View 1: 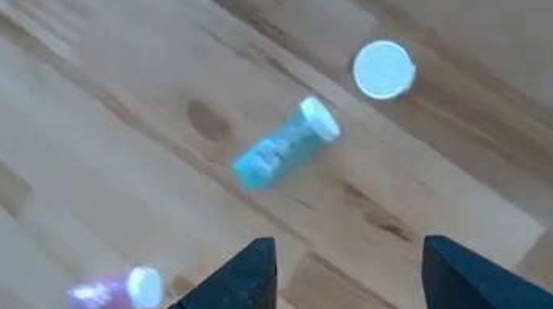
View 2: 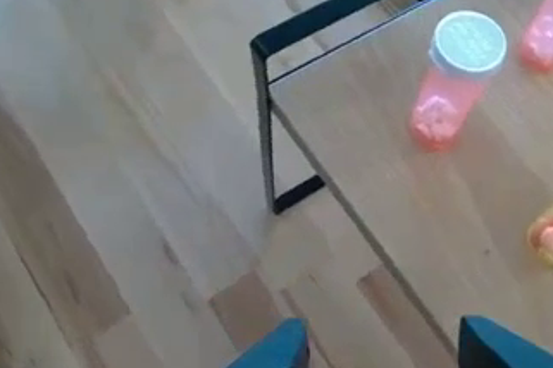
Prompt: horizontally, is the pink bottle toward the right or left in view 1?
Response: Left

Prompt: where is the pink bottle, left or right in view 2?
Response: Right

